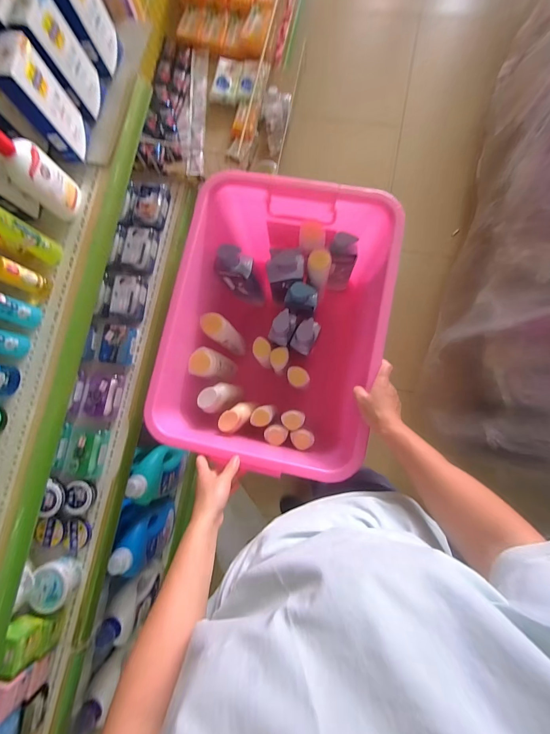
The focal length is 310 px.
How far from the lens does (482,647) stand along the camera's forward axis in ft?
0.587

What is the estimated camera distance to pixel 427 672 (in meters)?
0.175

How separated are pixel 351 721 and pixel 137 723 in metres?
0.233

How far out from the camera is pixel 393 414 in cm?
49.2

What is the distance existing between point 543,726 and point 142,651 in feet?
1.123

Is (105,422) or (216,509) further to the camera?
(105,422)

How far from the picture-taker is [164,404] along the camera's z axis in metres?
0.591

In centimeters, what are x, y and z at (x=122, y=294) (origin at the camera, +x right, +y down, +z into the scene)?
(-39.0, -18.5, 79.2)

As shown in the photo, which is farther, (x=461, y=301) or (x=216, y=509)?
(x=461, y=301)

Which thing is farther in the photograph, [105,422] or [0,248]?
[105,422]

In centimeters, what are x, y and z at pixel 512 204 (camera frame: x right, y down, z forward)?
(78.4, -53.7, 102.6)

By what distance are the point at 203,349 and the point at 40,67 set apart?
1.616 feet

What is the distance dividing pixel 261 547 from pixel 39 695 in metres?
0.778

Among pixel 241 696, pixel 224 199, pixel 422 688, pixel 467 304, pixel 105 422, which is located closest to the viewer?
pixel 422 688

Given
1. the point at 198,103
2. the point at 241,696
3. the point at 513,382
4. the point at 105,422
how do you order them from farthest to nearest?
the point at 513,382, the point at 198,103, the point at 105,422, the point at 241,696

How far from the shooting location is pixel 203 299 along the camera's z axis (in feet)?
2.252

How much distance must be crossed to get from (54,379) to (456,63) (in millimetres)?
2200

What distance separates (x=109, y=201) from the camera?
559 millimetres

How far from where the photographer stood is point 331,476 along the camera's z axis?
0.531 meters

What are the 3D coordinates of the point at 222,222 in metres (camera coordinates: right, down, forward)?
(-0.117, -0.325, 0.698)

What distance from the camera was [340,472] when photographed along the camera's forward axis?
20.88 inches

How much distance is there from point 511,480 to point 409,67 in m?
1.896

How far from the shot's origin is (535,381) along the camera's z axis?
93.3 centimetres
